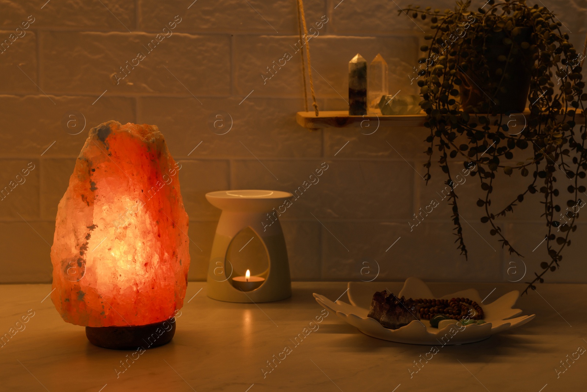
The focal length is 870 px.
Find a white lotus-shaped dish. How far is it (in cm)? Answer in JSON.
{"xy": [422, 328], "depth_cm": 87.6}
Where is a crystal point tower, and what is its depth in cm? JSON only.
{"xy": [357, 86], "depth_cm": 104.1}
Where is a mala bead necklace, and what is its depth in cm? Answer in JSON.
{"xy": [448, 308], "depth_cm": 97.1}
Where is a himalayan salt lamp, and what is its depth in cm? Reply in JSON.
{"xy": [121, 239], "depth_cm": 86.4}
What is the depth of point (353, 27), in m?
1.103
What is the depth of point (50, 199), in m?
1.109
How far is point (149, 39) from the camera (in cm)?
109.3
